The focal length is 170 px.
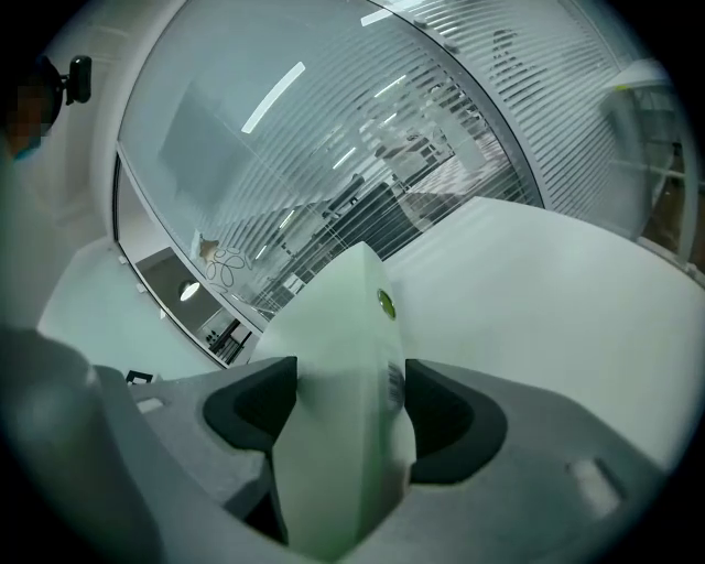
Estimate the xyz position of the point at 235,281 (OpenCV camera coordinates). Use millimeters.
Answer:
(-285, 3, 358)

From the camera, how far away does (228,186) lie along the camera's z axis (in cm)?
38.3

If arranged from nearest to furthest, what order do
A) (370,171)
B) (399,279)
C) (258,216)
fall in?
(399,279) → (370,171) → (258,216)

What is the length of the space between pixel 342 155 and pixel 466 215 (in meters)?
0.29

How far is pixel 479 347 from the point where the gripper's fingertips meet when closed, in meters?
0.11

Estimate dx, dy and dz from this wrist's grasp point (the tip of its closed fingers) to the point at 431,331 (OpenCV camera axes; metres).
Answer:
(0.090, 0.000, 0.054)

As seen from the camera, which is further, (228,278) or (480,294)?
(228,278)

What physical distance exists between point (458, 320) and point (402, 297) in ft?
0.34

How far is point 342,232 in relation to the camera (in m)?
0.41

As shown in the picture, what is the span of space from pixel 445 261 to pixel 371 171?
0.858 feet

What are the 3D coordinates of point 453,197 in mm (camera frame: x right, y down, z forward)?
(238, -194, 334)

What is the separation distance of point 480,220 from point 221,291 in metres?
0.57

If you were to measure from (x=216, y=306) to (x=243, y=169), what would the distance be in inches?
182.55

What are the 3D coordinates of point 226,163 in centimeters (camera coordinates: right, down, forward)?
(-35.8, -33.3, 34.9)

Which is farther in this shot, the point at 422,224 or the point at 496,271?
the point at 422,224

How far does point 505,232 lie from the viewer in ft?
0.55

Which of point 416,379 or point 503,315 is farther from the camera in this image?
point 503,315

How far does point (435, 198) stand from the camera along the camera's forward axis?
0.34 meters

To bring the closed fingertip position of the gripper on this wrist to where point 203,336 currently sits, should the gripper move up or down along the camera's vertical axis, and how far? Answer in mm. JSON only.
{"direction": "down", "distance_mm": 1620}

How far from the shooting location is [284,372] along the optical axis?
0.241 feet

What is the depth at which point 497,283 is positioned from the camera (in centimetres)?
13.5

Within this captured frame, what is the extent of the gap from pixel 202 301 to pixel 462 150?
4547mm

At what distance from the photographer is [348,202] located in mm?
375

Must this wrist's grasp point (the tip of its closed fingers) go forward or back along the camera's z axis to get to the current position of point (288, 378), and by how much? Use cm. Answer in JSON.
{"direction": "back", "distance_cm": 3.0}

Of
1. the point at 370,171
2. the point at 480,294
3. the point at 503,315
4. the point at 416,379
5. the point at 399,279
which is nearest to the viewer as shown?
the point at 416,379

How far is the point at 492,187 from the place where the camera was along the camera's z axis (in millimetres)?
302

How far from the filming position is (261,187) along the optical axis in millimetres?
380
